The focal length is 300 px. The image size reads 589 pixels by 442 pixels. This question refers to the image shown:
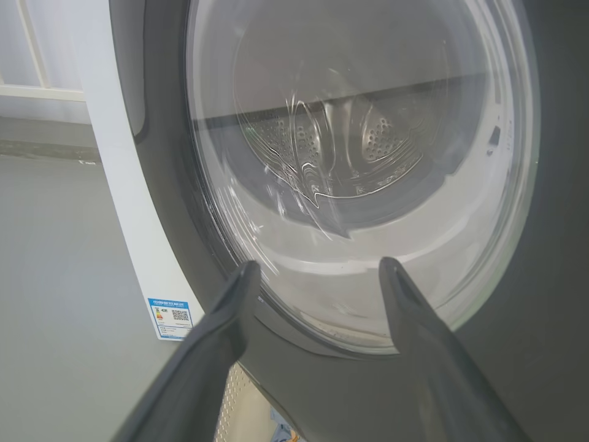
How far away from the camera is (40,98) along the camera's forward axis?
1151 mm

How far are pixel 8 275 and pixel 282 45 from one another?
79.1cm

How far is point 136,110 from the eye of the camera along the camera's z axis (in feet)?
1.03

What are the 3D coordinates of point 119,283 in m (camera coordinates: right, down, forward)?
(-0.383, 0.138, 0.705)

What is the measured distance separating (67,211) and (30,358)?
18.63 inches

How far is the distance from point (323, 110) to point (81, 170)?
3.541ft

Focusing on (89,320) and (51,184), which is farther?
(51,184)

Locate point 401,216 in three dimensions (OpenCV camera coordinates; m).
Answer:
(0.147, -0.006, 0.400)

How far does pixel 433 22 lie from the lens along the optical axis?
29.0 cm

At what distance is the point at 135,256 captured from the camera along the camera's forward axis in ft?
1.53

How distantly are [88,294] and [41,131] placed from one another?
0.83m

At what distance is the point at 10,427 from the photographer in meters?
0.46

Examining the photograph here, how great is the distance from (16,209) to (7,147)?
0.36m

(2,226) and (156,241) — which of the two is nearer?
(156,241)

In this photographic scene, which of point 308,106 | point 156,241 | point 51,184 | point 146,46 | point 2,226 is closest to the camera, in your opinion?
point 146,46

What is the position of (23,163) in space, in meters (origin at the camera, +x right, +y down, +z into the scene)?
(-0.957, -0.204, 1.130)

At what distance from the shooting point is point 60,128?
117.8cm

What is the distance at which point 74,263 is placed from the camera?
750 mm

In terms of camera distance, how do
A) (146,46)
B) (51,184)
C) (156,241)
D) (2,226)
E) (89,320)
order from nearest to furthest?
(146,46) < (156,241) < (89,320) < (2,226) < (51,184)

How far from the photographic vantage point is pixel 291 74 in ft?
1.13

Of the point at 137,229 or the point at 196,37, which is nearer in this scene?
the point at 196,37

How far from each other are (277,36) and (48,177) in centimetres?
109.3

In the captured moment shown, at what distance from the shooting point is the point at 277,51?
1.055 ft
